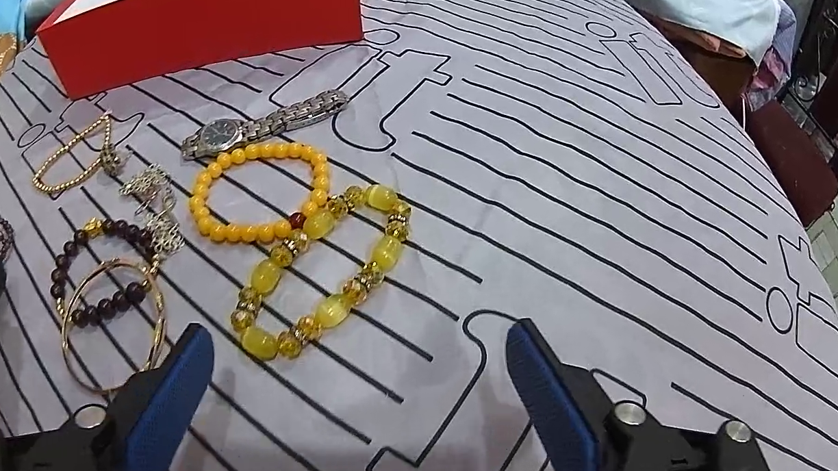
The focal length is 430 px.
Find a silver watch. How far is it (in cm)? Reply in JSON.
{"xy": [220, 135], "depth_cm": 21.0}
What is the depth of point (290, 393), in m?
0.14
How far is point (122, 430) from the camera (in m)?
0.07
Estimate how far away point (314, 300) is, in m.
0.16
